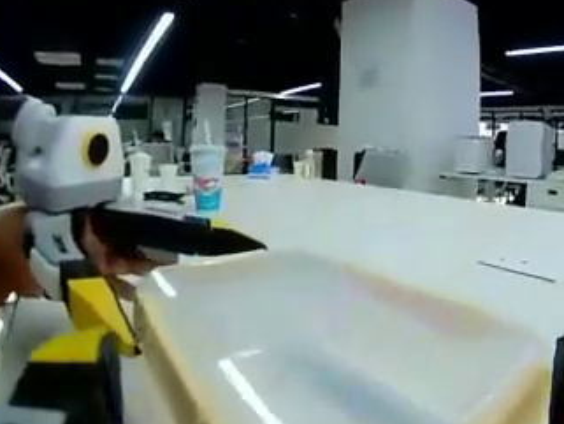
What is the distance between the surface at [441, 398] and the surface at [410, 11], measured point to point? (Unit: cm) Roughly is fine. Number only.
336
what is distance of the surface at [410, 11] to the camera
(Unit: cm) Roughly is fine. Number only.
279
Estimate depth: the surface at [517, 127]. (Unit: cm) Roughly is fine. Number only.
217
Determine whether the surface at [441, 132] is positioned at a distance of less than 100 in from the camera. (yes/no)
No.
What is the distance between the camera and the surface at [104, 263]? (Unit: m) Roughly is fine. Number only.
0.27
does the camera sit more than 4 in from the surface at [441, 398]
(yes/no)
Yes.
